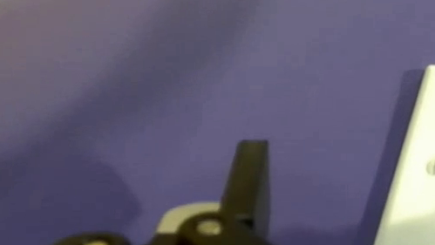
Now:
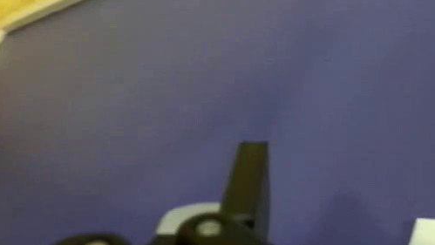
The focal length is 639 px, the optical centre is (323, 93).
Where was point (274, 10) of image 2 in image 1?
out of view
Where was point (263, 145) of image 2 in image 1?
on the gripper
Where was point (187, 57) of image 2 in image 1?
out of view
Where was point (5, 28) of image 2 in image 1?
out of view
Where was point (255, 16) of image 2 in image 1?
out of view
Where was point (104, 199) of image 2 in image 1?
out of view
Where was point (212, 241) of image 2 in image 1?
on the gripper
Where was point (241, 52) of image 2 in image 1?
out of view
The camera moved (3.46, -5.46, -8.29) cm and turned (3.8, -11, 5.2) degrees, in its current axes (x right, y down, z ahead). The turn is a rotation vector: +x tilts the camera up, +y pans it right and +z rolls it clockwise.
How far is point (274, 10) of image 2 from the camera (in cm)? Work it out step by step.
Match in image 1: out of view, so can't triangulate
Estimated depth ≈ 53.9 cm
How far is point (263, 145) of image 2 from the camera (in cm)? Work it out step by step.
Match in image 1: it moves with the camera, so can't triangulate
Estimated depth ≈ 14.8 cm
